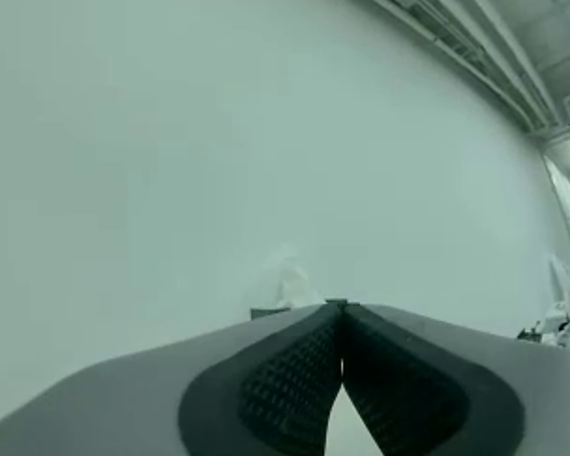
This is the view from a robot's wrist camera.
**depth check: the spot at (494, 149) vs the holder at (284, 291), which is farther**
spot at (494, 149)

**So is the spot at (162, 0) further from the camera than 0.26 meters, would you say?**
Yes

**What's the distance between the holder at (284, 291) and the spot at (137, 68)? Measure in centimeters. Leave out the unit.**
62.5

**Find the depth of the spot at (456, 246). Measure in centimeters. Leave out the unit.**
107.9

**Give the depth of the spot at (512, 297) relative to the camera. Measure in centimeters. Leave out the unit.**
128.0

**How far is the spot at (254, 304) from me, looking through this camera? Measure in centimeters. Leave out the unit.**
61.9

